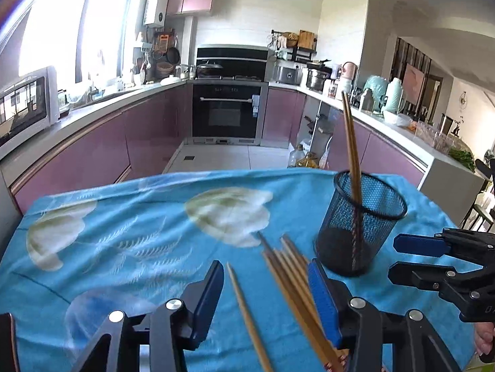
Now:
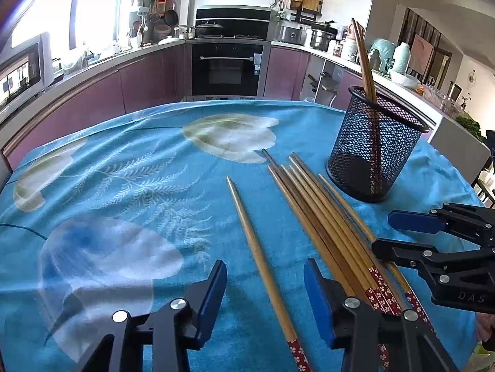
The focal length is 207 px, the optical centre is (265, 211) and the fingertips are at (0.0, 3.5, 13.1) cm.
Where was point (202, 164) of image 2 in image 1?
[204, 248]
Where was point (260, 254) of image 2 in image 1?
[255, 331]
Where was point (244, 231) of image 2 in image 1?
[242, 312]
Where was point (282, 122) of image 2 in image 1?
[276, 196]
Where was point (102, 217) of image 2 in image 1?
[123, 293]
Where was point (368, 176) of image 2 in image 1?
[350, 255]
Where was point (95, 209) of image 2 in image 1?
[115, 285]
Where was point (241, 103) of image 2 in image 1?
[238, 176]
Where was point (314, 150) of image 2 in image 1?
[304, 227]
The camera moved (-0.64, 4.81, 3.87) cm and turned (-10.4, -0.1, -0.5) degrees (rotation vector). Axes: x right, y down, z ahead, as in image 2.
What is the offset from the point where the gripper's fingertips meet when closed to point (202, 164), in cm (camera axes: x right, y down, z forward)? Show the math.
Match in image 1: (204, 248)
Lens distortion: too large to triangulate
Depth ≈ 20.0 cm
Right of the camera ≈ -6.4 cm
Down from the camera ≈ -4.8 cm
Offset = (right, down, depth) - fingertips = (-6.4, -4.8, 20.0) - (0.0, 3.5, 13.1) = (-6.4, -8.3, 6.9) cm
Is that point where the fingertips would close? no
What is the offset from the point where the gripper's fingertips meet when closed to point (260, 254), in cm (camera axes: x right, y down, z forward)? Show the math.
Match in image 1: (255, 331)
Lens distortion: too large to triangulate
Depth ≈ 14.3 cm
Right of the camera = (x - centre x) * depth / focal length = (260 - 265) * 14.3 / 207 = -0.3 cm
Down from the camera = (y - centre y) * depth / focal length = (254 - 211) * 14.3 / 207 = 3.0 cm
Offset = (right, down, depth) - fingertips = (-0.3, 3.0, 14.3) - (0.0, 3.5, 13.1) = (-0.3, -0.5, 1.2) cm
Is that point where the fingertips would close? maybe
